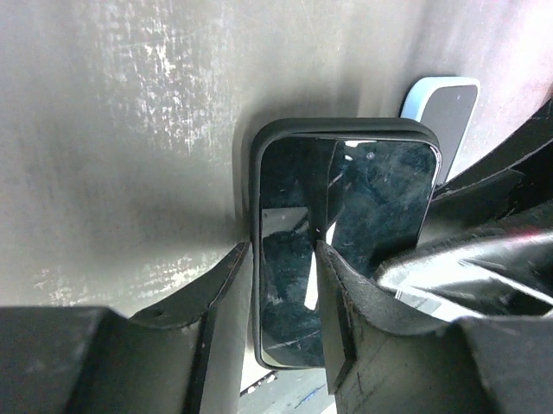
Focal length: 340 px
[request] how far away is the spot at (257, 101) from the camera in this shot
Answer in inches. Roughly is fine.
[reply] 5
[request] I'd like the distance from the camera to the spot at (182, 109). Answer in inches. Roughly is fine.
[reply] 4
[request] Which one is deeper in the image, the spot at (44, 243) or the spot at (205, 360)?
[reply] spot at (44, 243)
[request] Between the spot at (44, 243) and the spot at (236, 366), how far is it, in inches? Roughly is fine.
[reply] 3
